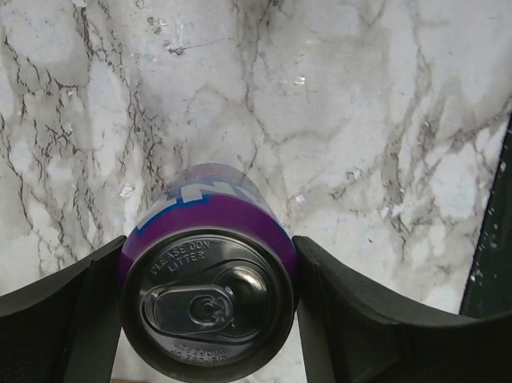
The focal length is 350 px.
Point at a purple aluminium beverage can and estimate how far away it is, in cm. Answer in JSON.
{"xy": [207, 270], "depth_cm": 10.4}
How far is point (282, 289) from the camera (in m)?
0.108
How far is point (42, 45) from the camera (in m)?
0.218
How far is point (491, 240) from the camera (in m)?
0.280
